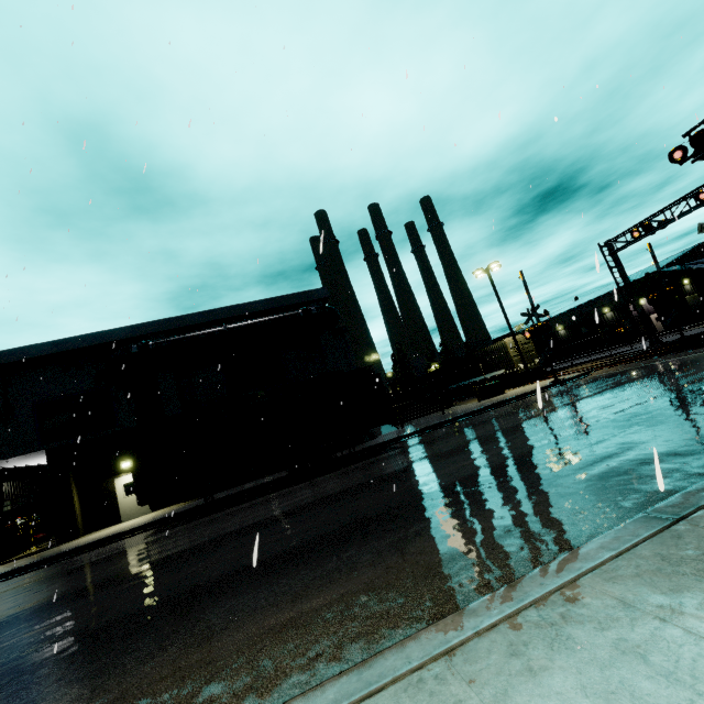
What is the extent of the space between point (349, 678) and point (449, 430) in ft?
50.3

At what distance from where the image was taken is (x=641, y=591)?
2500 millimetres

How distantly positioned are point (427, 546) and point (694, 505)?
9.92ft

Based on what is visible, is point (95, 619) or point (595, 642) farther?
point (95, 619)

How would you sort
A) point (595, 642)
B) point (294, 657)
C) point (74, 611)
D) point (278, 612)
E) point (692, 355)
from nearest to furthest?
1. point (595, 642)
2. point (294, 657)
3. point (278, 612)
4. point (74, 611)
5. point (692, 355)

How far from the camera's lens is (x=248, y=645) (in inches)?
153

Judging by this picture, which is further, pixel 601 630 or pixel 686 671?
pixel 601 630

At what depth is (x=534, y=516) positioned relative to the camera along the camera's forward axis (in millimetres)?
4859

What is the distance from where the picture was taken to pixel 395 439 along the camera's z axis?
1881 cm

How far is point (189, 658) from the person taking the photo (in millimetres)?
3998

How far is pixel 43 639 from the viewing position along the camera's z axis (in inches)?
238

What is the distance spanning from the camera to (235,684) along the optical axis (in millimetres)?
3293

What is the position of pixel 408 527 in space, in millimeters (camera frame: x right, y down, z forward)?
(954, 2956, 5930)

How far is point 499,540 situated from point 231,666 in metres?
3.34

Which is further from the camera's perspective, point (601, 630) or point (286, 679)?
point (286, 679)

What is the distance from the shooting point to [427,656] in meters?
2.49

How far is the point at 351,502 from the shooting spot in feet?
29.3

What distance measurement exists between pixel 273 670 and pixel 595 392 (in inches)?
619

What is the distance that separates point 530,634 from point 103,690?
15.1 ft

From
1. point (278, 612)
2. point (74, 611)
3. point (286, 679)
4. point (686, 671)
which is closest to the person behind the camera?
point (686, 671)

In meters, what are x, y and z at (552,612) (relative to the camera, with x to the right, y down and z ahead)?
(1.46, 1.90, 2.57)

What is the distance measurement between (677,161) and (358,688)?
69.4ft

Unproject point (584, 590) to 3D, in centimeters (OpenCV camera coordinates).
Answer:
(178, 182, 269)
